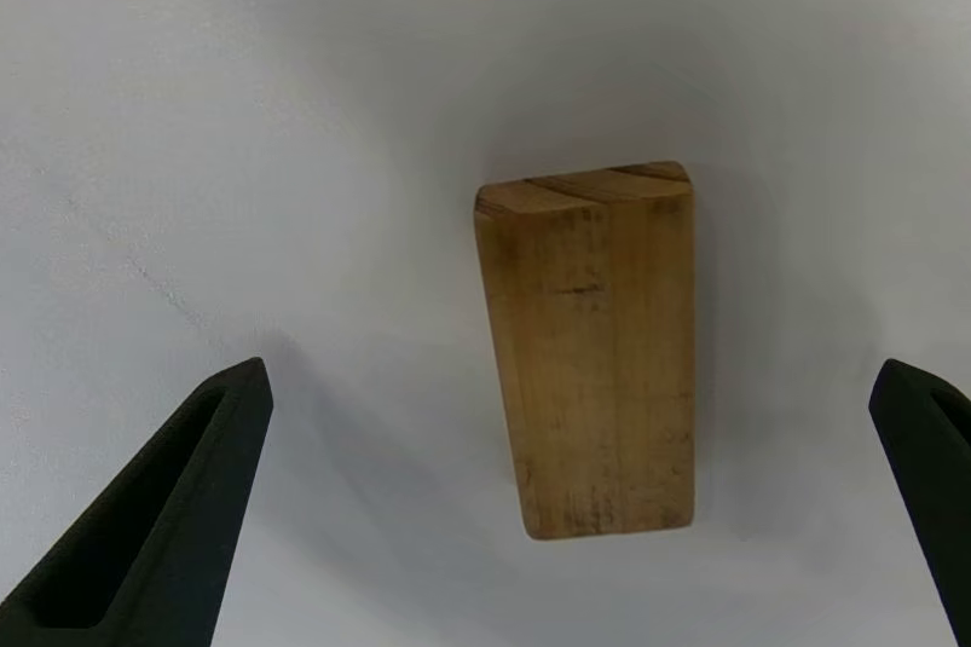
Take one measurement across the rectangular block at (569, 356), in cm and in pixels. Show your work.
True size ~ 2.9 cm
Endpoints: (497, 366), (695, 341)
Size in the image = sqrt((695 - 497)**2 + (366 - 341)**2) = 200 px
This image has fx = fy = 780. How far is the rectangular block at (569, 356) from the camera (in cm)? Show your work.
Depth = focal length * true size / size in the image = 780 * 2.9 / 200 = 11.3 cm
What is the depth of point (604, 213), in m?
0.102
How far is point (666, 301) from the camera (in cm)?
10.9
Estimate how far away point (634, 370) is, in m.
0.114
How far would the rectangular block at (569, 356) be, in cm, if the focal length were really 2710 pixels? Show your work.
Depth = focal length * true size / size in the image = 2710 * 2.9 / 200 = 39.3 cm
